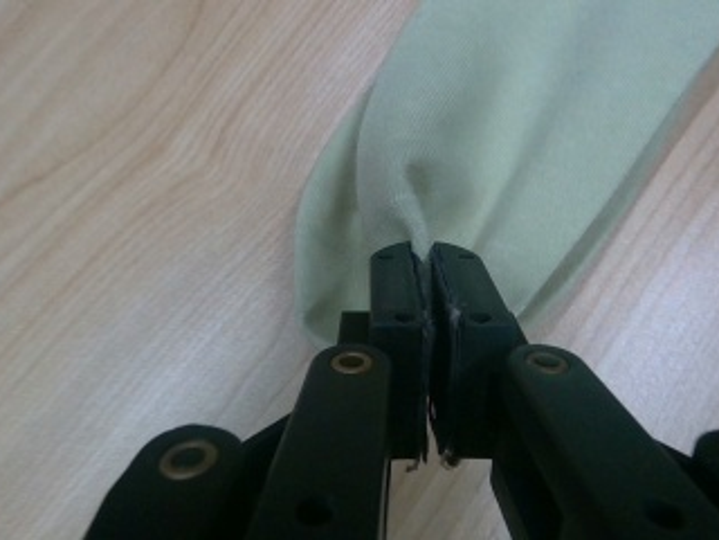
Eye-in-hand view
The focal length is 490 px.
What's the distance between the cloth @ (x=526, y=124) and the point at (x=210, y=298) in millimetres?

approx. 98 millimetres

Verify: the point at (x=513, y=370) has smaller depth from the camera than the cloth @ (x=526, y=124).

yep

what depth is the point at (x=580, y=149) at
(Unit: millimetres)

approx. 122 millimetres

